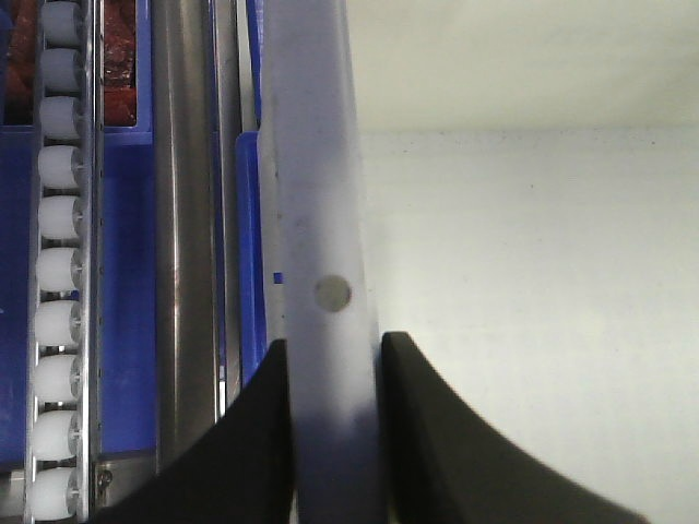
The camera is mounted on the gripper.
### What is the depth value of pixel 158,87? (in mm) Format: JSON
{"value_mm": 377}

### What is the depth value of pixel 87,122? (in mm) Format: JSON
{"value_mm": 397}

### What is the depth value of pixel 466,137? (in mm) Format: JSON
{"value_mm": 316}

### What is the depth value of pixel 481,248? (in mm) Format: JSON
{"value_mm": 294}

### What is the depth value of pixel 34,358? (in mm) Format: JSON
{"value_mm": 355}

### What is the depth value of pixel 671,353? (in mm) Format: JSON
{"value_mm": 334}

